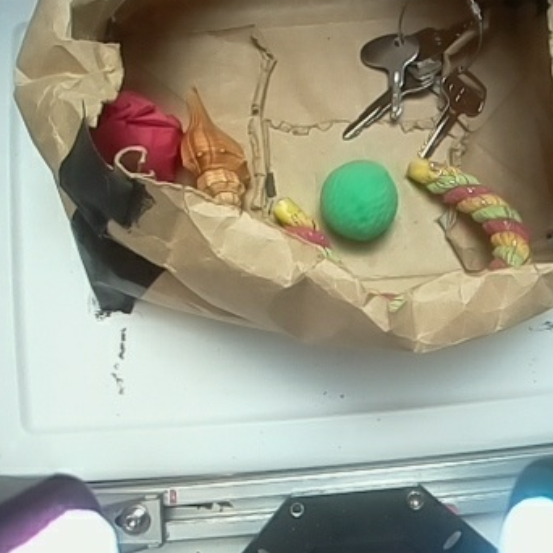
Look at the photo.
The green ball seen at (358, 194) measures 1.6 in across.
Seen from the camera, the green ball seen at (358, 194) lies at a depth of 11.1 in.
